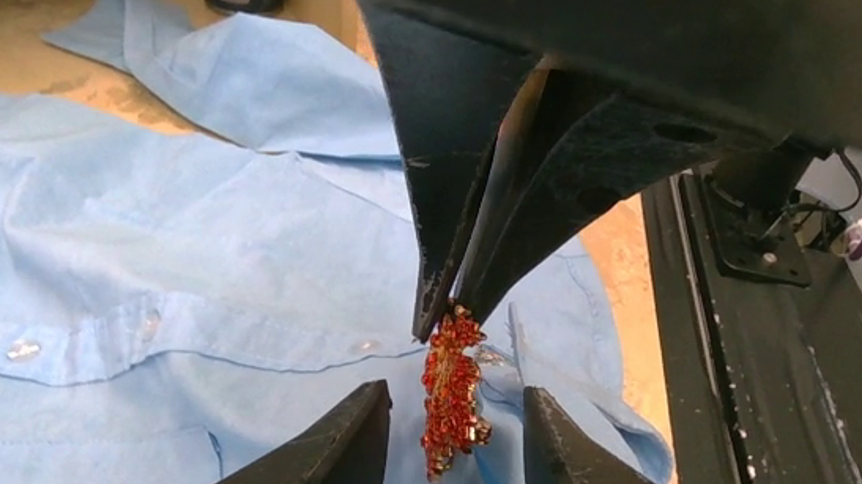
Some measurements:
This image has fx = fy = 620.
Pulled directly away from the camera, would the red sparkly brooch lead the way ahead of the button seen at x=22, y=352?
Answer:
no
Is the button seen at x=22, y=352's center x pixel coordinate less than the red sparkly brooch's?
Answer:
yes
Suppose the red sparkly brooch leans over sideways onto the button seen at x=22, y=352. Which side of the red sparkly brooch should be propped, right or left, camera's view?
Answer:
left
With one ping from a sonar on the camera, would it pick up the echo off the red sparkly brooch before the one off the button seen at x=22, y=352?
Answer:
yes
